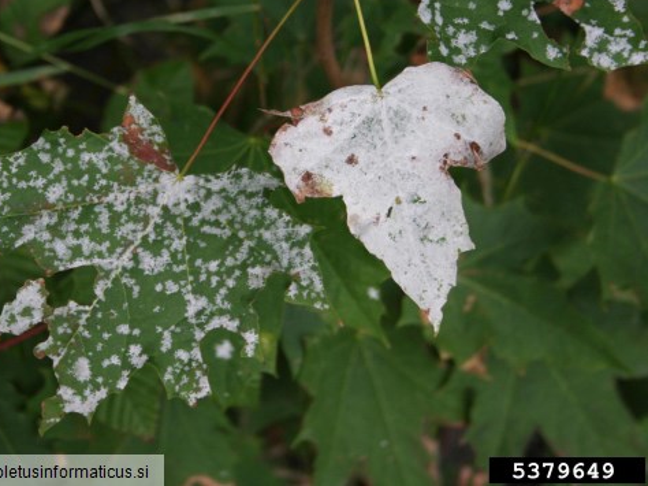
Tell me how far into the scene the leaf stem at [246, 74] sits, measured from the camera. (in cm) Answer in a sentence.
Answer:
The depth of the leaf stem at [246, 74] is 30.7 centimetres.
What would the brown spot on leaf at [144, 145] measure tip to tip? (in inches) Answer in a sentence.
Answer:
The longest side of the brown spot on leaf at [144, 145] is approximately 0.8 inches.
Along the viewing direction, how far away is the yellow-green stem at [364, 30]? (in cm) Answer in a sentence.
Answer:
The yellow-green stem at [364, 30] lies at roughly 29.3 centimetres from the camera.
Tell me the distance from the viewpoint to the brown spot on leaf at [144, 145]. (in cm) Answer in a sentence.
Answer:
The brown spot on leaf at [144, 145] has a depth from the camera of 30.6 centimetres.
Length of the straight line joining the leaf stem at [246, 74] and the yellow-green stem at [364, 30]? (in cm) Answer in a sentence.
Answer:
From the leaf stem at [246, 74] to the yellow-green stem at [364, 30] it is 3.7 centimetres.
